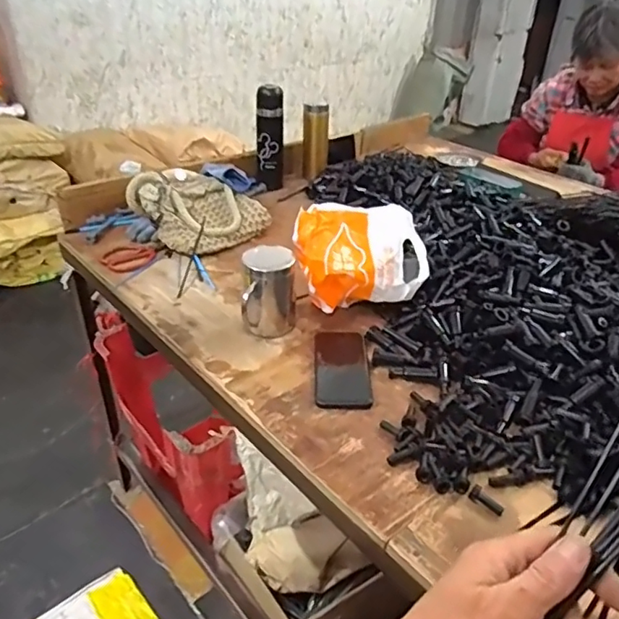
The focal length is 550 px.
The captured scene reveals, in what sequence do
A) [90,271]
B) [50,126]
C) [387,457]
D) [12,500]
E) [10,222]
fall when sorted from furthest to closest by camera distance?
[50,126], [10,222], [12,500], [90,271], [387,457]

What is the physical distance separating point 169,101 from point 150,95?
9.5cm

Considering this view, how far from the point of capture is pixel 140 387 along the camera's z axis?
1271mm

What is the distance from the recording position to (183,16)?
2.487 m

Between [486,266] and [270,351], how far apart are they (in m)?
0.382

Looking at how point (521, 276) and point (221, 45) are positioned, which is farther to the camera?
point (221, 45)

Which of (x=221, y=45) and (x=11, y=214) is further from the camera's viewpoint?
(x=221, y=45)

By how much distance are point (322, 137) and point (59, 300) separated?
1.270m

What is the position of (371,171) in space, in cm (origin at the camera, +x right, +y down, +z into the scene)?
(14.3, -31.9, 127.6)

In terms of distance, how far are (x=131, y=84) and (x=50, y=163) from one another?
1.961 ft

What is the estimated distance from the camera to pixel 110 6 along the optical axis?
7.469 ft

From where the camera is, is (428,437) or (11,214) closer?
(428,437)

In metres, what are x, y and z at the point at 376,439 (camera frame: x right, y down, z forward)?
(0.081, 0.158, 0.672)

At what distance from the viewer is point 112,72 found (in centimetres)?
241.8

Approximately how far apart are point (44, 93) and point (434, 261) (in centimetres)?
206.0

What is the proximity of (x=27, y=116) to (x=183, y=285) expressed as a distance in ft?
6.000

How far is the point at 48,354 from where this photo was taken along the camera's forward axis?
1.800 meters

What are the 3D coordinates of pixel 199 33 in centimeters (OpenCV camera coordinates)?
(-50.3, -126.7, 254.3)

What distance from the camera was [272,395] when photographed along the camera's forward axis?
727mm

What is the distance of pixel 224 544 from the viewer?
1.119m

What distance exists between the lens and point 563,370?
2.375 feet

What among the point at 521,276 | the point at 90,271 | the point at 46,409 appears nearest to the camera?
the point at 521,276

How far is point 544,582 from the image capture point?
11.02 inches
